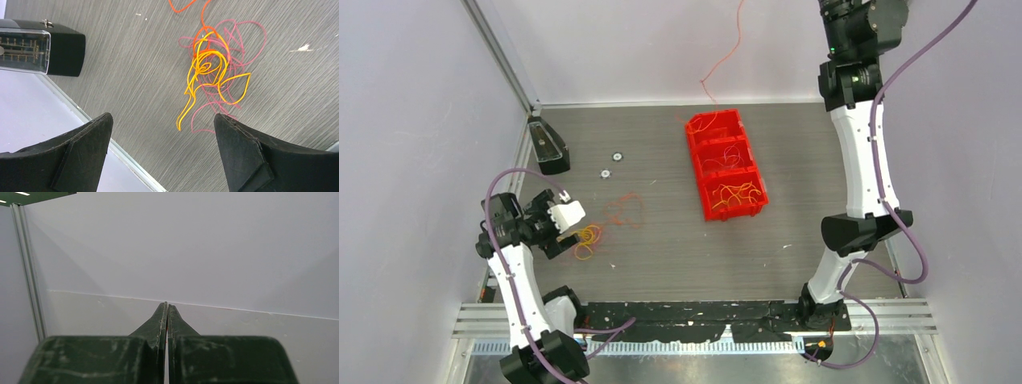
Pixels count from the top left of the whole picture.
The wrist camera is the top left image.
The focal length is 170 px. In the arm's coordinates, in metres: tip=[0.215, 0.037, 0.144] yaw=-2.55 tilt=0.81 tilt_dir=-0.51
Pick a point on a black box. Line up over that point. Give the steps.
Black box: pixel (40, 48)
Spot straight below the gripper: (204, 95)
Offset right in the picture ≈ -0.269 m
Offset up in the picture ≈ 0.076 m
Picture right, in the arm's axes = (cos(yaw), sin(yaw)) = (cos(-2.55), sin(-2.55)) = (-0.830, -0.558)
Picture up, in the arm's axes = (-sin(yaw), cos(yaw)) = (0.558, -0.830)
Move = offset right × picture right + offset up × picture up = -0.269 × (-0.830, -0.558) + 0.076 × (0.558, -0.830) = (0.266, 0.087) m
Goal = tip + move = (0.215, 0.037) + (0.266, 0.087) = (0.481, 0.124) m
Distance to move = √(0.266² + 0.087²) = 0.280 m
Lined up already (within 0.02 m)? 0.280 ≥ 0.02, so no
